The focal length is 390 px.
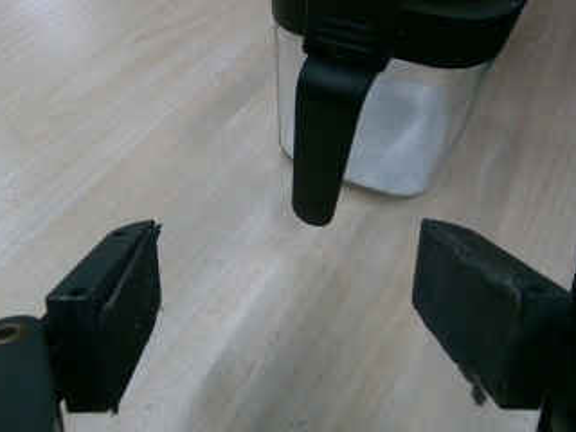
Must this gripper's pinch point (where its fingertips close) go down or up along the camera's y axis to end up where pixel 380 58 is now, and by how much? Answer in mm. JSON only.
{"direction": "up", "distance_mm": 49}

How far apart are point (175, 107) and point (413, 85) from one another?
12.8 cm

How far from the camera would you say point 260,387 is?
0.129m

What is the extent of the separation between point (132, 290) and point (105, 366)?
1.6cm

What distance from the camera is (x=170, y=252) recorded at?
157 mm

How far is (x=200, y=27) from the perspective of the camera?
0.254 metres

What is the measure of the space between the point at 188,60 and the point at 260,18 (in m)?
0.062

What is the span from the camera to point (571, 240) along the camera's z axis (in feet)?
0.536

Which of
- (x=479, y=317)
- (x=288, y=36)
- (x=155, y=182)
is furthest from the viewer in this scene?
(x=155, y=182)

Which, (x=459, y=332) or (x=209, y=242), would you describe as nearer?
(x=459, y=332)

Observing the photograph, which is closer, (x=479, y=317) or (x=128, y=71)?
(x=479, y=317)

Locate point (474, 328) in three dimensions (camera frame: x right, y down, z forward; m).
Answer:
(0.037, 0.022, 0.080)

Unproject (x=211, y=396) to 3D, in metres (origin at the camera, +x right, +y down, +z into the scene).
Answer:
(-0.025, 0.060, 0.127)

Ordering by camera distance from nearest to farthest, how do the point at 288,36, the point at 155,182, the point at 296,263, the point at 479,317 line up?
the point at 479,317
the point at 288,36
the point at 296,263
the point at 155,182

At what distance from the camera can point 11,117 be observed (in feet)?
0.665

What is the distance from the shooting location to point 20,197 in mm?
172

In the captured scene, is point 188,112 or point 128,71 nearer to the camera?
point 188,112

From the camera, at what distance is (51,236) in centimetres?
16.0

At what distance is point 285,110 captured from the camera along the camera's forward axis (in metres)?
0.161

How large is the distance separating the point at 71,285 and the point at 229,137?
139 mm

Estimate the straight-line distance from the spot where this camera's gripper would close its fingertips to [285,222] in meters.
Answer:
0.053

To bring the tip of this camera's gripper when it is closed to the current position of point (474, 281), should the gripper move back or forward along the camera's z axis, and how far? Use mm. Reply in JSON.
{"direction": "back", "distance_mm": 34}

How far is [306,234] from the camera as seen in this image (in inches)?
6.44

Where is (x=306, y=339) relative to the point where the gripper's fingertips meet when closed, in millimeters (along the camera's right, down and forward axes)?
(6, 36, 25)

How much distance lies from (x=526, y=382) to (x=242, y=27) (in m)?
0.248

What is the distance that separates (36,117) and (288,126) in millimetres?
143

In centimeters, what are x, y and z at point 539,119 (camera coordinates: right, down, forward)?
(12.4, -4.8, 20.3)
